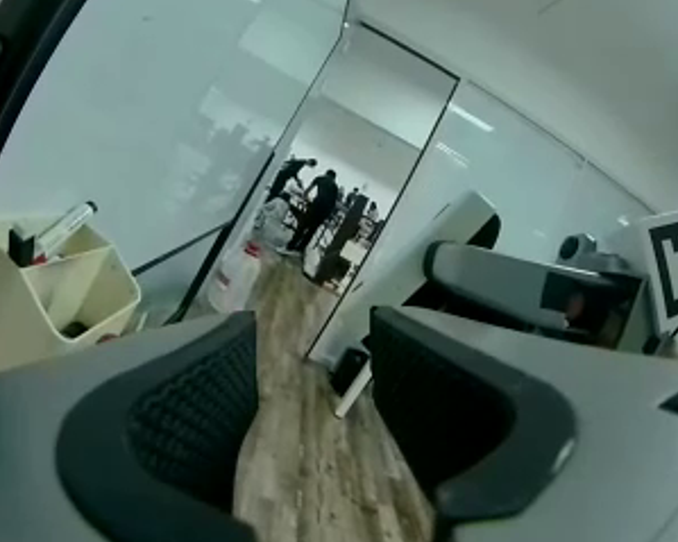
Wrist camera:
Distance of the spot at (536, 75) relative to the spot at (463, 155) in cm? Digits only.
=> 93
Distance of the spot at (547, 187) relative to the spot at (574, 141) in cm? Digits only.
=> 45
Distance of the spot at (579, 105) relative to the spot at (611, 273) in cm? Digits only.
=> 310
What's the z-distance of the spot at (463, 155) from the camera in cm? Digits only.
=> 240
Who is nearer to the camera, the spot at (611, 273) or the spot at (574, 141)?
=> spot at (611, 273)
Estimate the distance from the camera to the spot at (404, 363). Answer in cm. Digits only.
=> 11
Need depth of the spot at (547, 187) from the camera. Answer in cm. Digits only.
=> 250
